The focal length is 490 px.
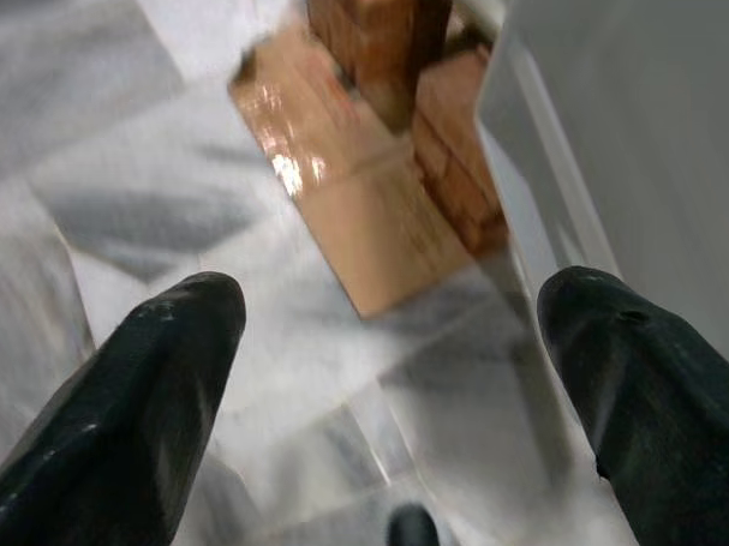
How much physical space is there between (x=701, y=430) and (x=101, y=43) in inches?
43.60

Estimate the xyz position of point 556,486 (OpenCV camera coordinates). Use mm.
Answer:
(254, 282, 636)

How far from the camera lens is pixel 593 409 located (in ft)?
0.264

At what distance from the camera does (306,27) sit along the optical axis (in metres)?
0.927

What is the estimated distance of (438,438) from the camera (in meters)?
0.662

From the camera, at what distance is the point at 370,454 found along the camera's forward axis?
65.7 centimetres

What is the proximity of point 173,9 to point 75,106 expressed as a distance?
0.272 m

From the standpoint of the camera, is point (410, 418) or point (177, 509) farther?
point (410, 418)

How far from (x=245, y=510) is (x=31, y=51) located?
0.911 m

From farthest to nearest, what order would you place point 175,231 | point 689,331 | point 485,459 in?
point 175,231
point 485,459
point 689,331

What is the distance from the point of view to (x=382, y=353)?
0.708 metres

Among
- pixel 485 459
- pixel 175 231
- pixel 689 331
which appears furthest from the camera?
pixel 175 231

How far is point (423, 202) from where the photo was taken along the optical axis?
79.4 centimetres

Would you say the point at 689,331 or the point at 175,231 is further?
the point at 175,231

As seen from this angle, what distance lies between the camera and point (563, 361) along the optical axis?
9.0cm

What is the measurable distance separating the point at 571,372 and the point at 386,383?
61.9 cm

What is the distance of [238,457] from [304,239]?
1.104 ft

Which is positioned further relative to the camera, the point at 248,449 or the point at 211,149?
the point at 211,149

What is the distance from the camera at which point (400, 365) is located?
0.701m

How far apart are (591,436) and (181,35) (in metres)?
1.040

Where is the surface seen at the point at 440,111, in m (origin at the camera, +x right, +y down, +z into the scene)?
(0.105, -0.225, 0.673)

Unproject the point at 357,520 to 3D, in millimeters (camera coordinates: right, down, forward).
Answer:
(-9, 322, 629)

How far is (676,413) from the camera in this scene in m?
0.062
